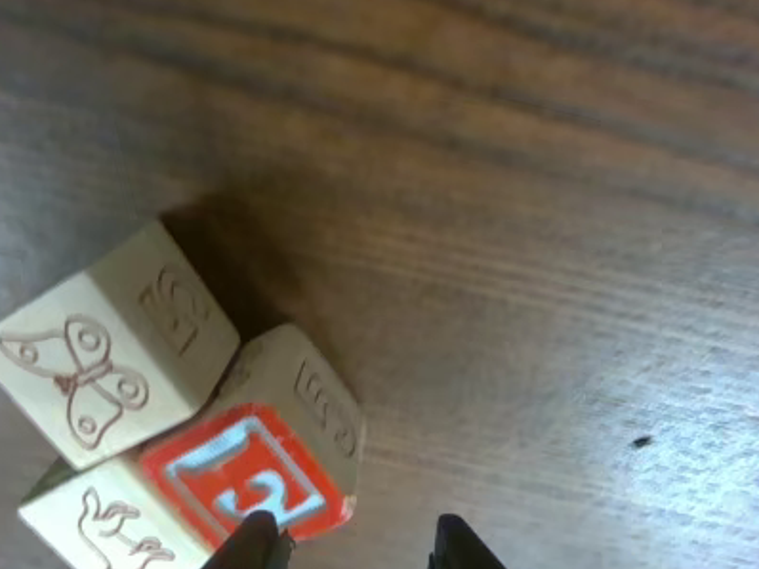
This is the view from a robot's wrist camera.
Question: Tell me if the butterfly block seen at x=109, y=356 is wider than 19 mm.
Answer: Yes

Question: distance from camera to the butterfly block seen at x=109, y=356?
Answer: 102 mm

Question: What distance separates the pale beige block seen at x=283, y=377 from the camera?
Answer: 115 mm

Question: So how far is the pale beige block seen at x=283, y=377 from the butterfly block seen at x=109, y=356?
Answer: 30 mm

